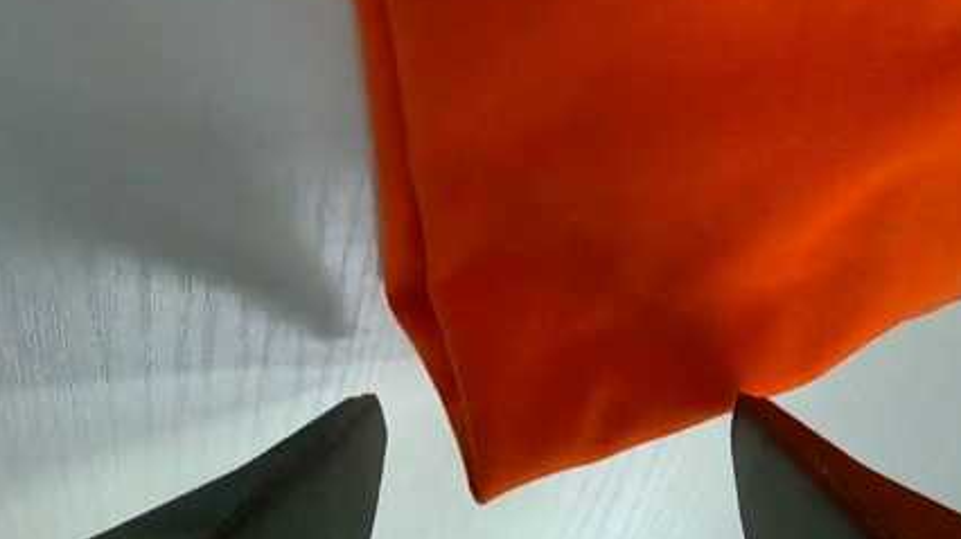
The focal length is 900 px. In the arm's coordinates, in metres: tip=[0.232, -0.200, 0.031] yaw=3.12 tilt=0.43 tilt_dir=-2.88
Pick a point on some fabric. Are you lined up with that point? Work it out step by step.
Fabric: at (768, 55)
Where the gripper would land: (523, 402)
Error right in the picture ≈ 0.045 m
Error up in the picture ≈ 0.050 m
Picture right, in the arm's axes = (cos(yaw), sin(yaw)) = (cos(3.12), sin(3.12)) = (-1.000, 0.022)
Picture up, in the arm's axes = (-sin(yaw), cos(yaw)) = (-0.022, -1.000)
Move = error right * picture right + error up * picture up = 0.045 * (-1.000, 0.022) + 0.050 * (-0.022, -1.000) = (-0.046, -0.049) m
Goal = tip + move = (0.232, -0.200) + (-0.046, -0.049) = (0.186, -0.249) m
Length of the move = sqrt((-0.046)^2 + (-0.049)^2) = 0.067 m
Lined up (within 0.02 m)? 0.067 >= 0.02, so no
